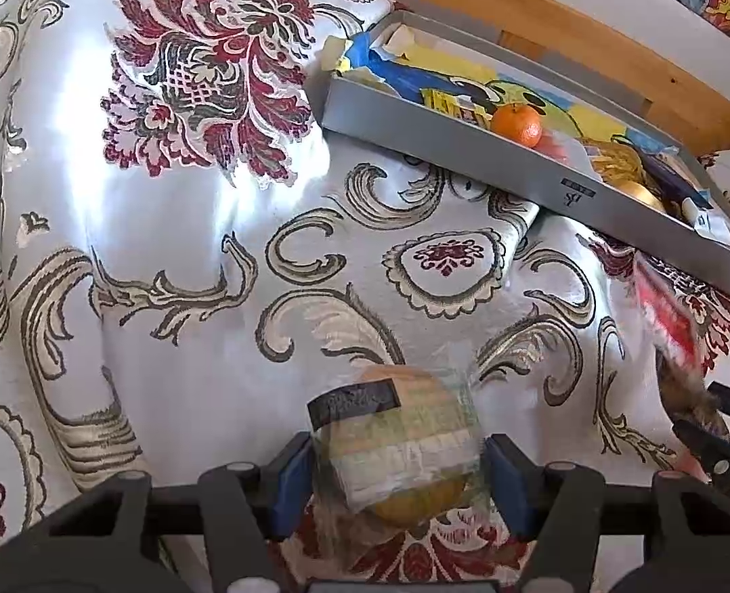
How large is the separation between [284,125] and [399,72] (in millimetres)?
172

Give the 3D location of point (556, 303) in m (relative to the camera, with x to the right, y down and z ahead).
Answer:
(0.101, 0.003, 0.252)

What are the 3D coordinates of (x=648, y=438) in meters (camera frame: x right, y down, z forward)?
(0.158, 0.078, 0.240)

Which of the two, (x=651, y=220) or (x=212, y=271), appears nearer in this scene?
(x=212, y=271)

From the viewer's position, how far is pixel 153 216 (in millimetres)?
216

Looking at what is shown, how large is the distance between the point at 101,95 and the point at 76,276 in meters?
0.116

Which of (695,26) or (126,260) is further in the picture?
(695,26)

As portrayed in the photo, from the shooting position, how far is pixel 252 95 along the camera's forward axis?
0.276m

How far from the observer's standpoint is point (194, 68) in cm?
26.2

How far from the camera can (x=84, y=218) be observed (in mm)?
180

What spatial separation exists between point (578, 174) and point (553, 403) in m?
0.143

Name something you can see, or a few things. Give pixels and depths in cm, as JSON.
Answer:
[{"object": "wooden rail", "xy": [533, 9], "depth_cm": 43.7}, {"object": "patterned cloth", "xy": [160, 233], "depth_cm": 21.4}, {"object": "grey metal tray", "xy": [533, 172], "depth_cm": 29.0}, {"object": "small orange fruit", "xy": [517, 124], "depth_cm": 31.2}]

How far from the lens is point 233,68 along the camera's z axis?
10.69 inches

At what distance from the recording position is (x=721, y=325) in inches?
10.81

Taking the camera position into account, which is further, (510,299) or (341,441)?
(510,299)

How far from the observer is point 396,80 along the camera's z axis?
38.7cm

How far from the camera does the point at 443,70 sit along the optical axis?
0.442 m

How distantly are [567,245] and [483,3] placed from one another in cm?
31.3
